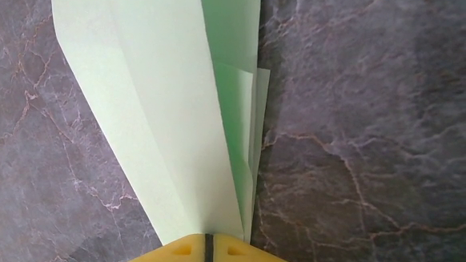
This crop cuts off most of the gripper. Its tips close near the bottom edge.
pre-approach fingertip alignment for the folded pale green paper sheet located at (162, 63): Left by 1.5 centimetres; up by 5.2 centimetres.
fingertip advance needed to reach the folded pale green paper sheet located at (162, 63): 1.9 centimetres.
